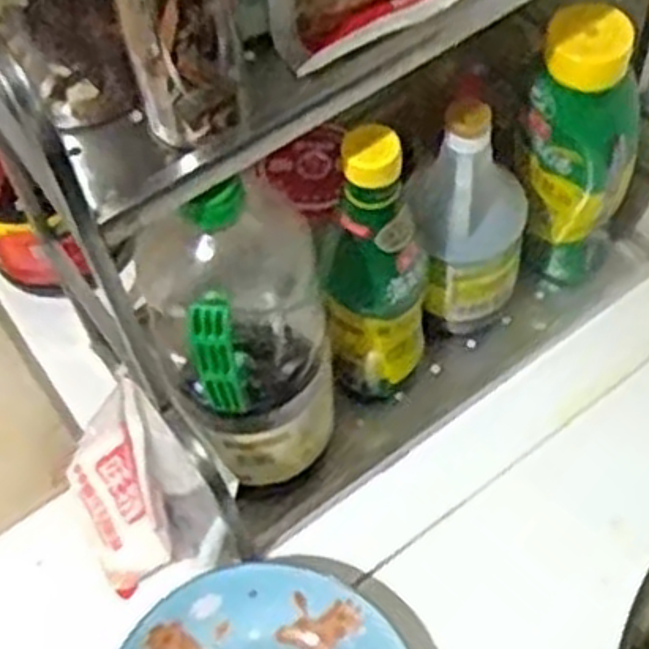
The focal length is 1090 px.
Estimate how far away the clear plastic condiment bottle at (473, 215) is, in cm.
75.9
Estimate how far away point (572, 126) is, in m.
0.750
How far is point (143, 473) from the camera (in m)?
0.656
